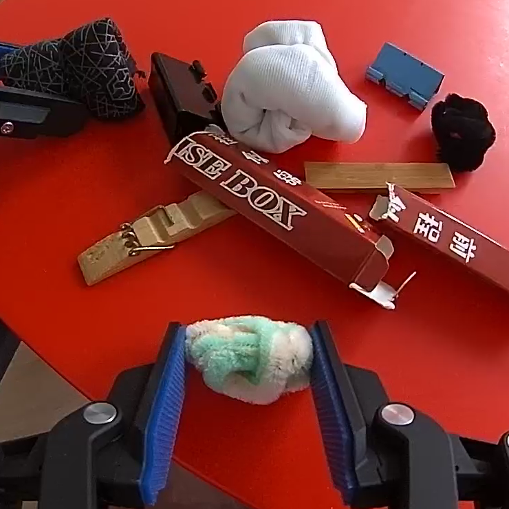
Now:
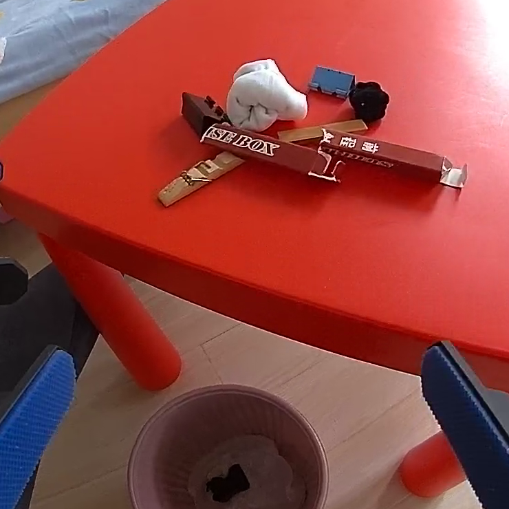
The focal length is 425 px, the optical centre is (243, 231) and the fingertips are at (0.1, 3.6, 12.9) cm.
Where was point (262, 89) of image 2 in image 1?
[292, 87]
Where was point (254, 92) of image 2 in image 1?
[275, 89]
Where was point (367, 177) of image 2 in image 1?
[438, 289]
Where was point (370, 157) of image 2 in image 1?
[459, 268]
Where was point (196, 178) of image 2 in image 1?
[145, 242]
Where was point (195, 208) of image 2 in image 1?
[136, 296]
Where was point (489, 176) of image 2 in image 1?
out of view
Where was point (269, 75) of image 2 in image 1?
[309, 58]
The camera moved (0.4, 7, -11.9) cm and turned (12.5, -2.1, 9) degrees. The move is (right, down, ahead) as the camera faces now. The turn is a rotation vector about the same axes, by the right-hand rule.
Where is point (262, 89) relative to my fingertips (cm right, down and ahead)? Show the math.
Match in image 1: (292, 87)
Lens distortion: small
With the camera's turn undone = (292, 87) rotated by (-12.5, 2.1, -9) degrees = (290, 177)
Shift in y = 177 - 89 = 88 px
Pixels from centre = 177 - 231 = -54 px
Depth = (focal length × move down - pixels from centre × move ahead) / shift = (425 × 7 - (-54) × (-11.9)) / 88 = (2975 - 642.6) / 88 = 2332.4 / 88 = 26.5 cm
Right of the camera ≈ 1.3 cm
Down from the camera ≈ -9.2 cm
Offset = (right, down, depth) - fingertips = (1.3, -9.2, 26.5) - (0.1, 3.6, 12.9) = (1.2, -12.8, 13.6) cm
If I closed now, would that point be between the fingertips? no
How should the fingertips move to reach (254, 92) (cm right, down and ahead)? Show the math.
Match in image 1: (275, 89)
Lens distortion: small
With the camera's turn undone = (275, 89) rotated by (-12.5, 2.1, -9) degrees = (274, 182)
Shift in y = 182 - 92 = 90 px
Pixels from centre = 182 - 231 = -49 px
Depth = (focal length × move down - pixels from centre × move ahead) / shift = (425 × 7 - (-49) × (-11.9)) / 90 = (2975 - 583.1) / 90 = 2391.9 / 90 = 26.6 cm
Right of the camera ≈ 0.7 cm
Down from the camera ≈ -9.1 cm
Offset = (right, down, depth) - fingertips = (0.7, -9.1, 26.6) - (0.1, 3.6, 12.9) = (0.6, -12.7, 13.7) cm
If I closed now, would that point be between the fingertips? no
